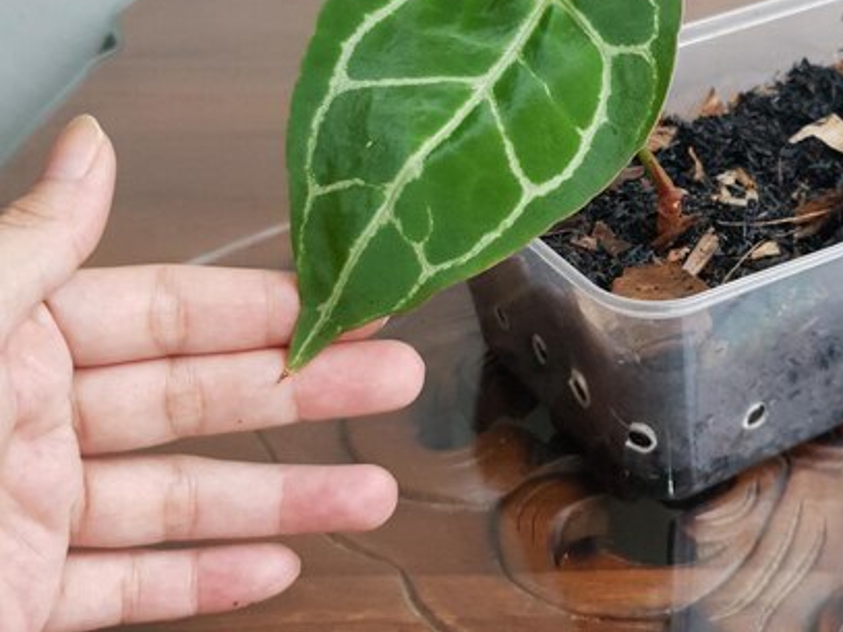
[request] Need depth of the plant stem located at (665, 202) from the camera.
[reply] The depth of the plant stem located at (665, 202) is 553 mm.
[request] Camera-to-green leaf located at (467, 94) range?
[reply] The distance from the camera to the green leaf located at (467, 94) is 484 mm.
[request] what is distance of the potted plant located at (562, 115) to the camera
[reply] The potted plant located at (562, 115) sits 486 mm from the camera.
